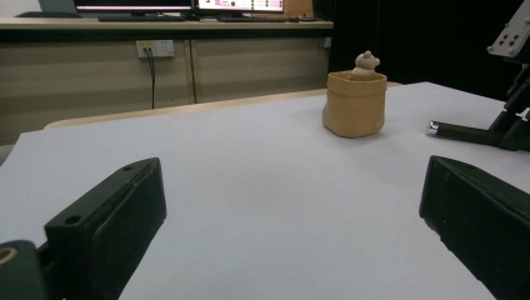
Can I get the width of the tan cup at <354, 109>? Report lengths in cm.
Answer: About 7.6cm
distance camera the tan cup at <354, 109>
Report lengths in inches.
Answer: About 13.6in
